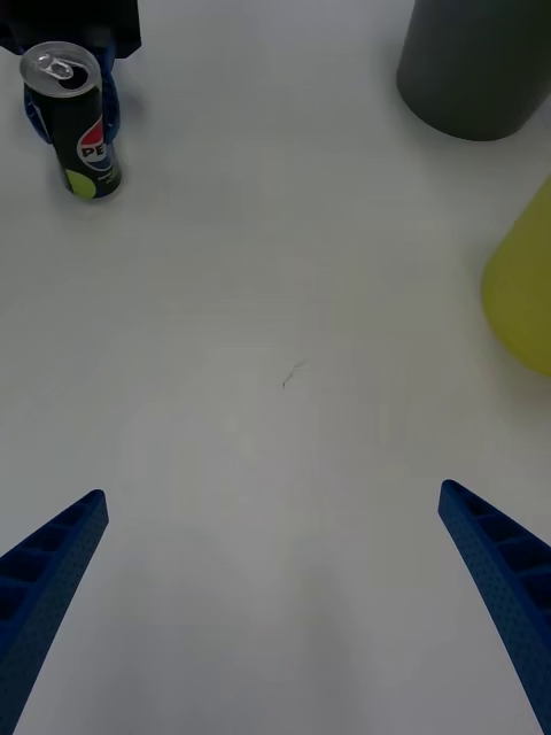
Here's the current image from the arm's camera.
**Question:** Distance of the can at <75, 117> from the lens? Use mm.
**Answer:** 320 mm

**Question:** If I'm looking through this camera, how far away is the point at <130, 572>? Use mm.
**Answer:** 286 mm

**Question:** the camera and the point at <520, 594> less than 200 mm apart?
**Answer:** yes

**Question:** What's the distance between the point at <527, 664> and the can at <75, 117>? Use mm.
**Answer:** 386 mm

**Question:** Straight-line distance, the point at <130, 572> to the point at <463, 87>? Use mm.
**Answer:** 522 mm

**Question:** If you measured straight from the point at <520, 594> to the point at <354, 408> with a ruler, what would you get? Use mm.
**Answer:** 246 mm

